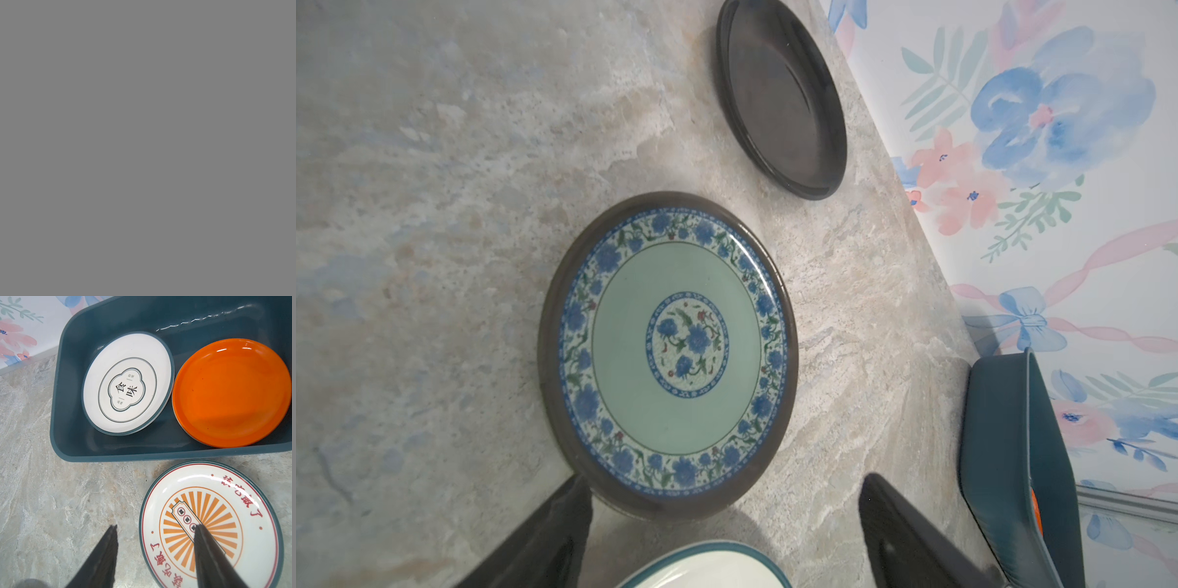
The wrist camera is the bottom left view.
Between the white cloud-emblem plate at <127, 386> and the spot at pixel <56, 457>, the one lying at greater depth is the spot at pixel <56, 457>.
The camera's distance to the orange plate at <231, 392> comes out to 232 millimeters.
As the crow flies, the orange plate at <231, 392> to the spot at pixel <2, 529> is 509 millimeters.
